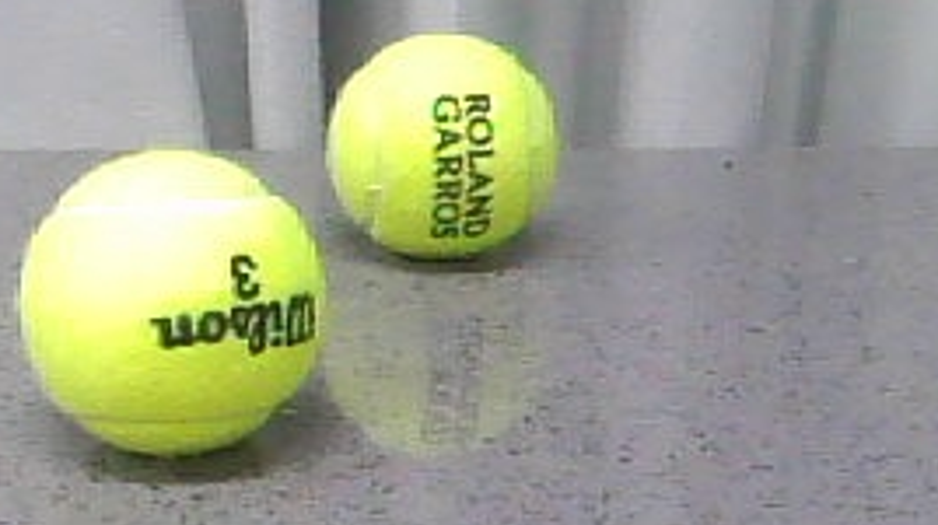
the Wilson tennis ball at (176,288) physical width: 2.6 inches
